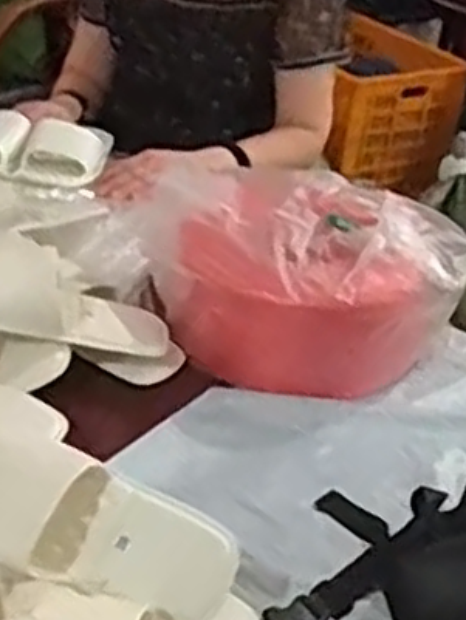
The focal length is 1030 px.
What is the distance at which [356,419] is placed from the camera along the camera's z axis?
3.251 feet

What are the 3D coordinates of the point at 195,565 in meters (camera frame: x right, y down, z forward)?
(-0.026, 0.178, 0.704)

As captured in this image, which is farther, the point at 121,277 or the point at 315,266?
the point at 121,277

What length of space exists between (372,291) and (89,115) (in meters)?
0.75

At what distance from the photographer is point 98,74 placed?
157.3 centimetres

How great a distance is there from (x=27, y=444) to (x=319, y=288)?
1.227ft

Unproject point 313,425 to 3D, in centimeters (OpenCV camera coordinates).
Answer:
(7.7, 11.2, 98.3)

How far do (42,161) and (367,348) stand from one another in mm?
582

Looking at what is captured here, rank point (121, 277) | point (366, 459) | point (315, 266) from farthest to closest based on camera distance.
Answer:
point (121, 277) → point (315, 266) → point (366, 459)

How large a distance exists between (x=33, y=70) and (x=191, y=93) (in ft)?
2.97

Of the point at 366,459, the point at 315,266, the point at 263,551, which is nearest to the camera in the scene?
the point at 263,551

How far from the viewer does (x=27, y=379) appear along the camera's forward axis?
3.164ft

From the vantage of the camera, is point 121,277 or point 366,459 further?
point 121,277

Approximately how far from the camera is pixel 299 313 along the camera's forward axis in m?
0.96

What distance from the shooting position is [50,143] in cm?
137.7

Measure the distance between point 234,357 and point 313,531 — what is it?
0.23m

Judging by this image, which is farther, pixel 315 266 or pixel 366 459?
pixel 315 266

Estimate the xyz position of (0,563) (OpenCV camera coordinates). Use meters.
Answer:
(-0.153, 0.167, 0.665)

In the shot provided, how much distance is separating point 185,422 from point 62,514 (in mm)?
271

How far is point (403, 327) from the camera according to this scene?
1.01 metres

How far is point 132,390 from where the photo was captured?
1.01 meters

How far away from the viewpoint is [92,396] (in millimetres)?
987

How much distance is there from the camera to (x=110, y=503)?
2.336 ft
